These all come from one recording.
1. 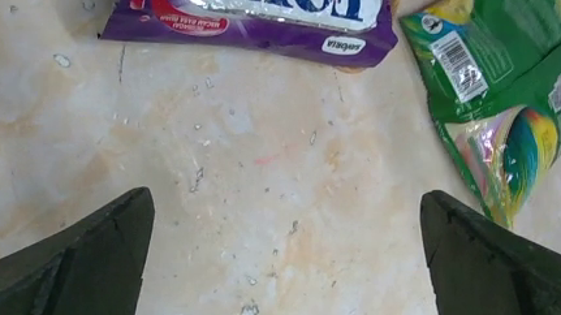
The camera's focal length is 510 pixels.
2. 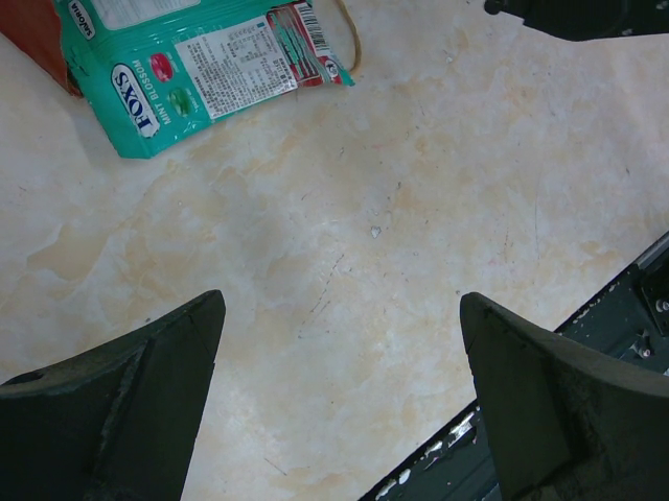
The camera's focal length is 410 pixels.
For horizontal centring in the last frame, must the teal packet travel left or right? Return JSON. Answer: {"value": "right"}
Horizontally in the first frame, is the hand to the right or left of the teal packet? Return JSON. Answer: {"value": "left"}
